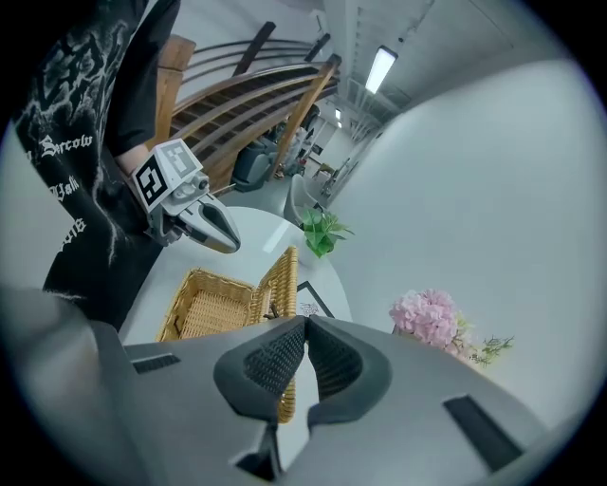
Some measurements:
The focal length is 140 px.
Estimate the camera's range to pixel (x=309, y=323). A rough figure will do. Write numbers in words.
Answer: ten centimetres
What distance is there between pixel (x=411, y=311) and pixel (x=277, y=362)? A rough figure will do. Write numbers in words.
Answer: fourteen centimetres
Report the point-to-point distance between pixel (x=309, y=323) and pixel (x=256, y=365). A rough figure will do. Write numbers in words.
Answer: five centimetres
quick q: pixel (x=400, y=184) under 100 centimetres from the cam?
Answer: yes
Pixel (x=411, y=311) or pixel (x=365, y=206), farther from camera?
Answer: pixel (x=365, y=206)
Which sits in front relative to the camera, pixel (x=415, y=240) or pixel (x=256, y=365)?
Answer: pixel (x=256, y=365)
